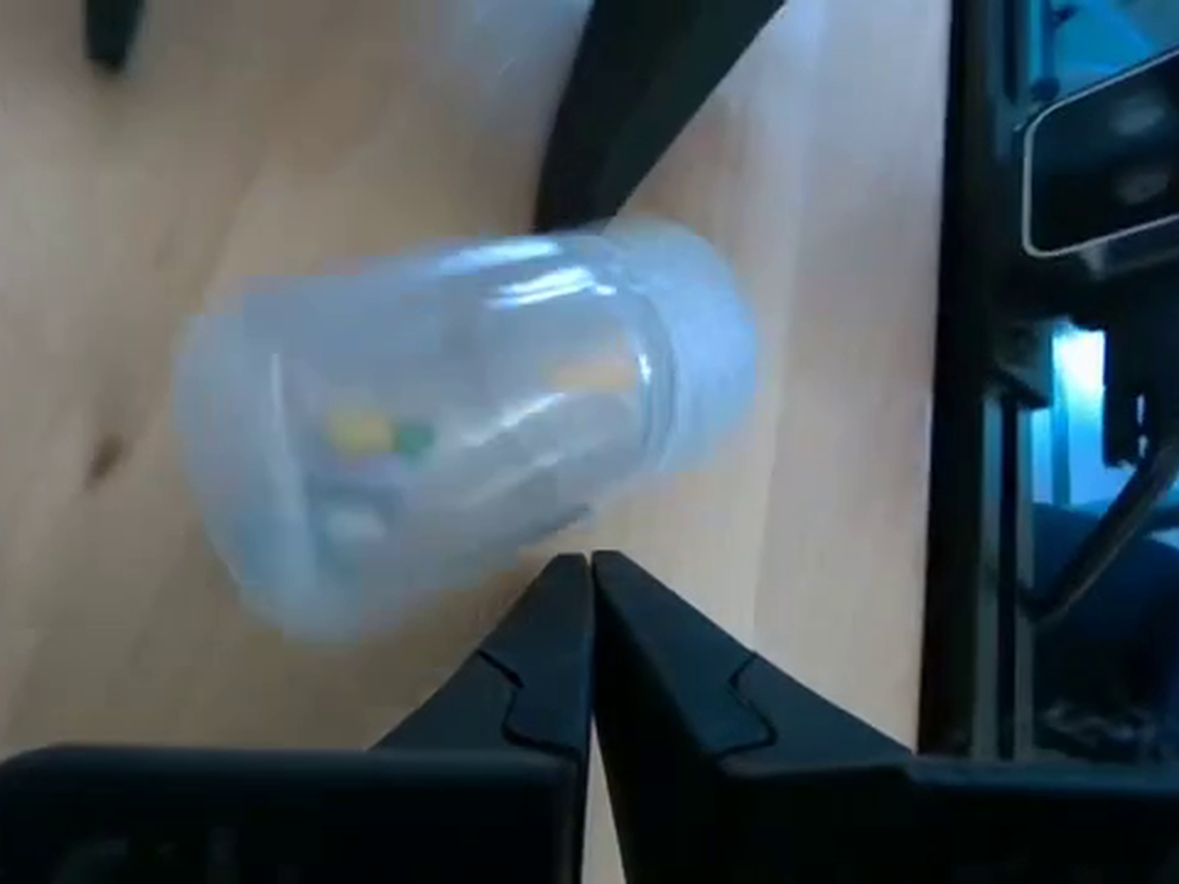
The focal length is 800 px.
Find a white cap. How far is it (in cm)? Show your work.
Location: (706, 401)
Endpoints: (667, 223), (714, 446)
Size in the image = sqrt((714 - 667)^2 + (446 - 223)^2) = 228 px
Actual size: about 4.0 cm
Distance = focal length * actual size / size in the image = 800 * 4.0 / 228 = 14.0 cm
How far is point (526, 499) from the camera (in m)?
0.113
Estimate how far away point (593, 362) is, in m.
0.119
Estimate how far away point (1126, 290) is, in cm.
16.1
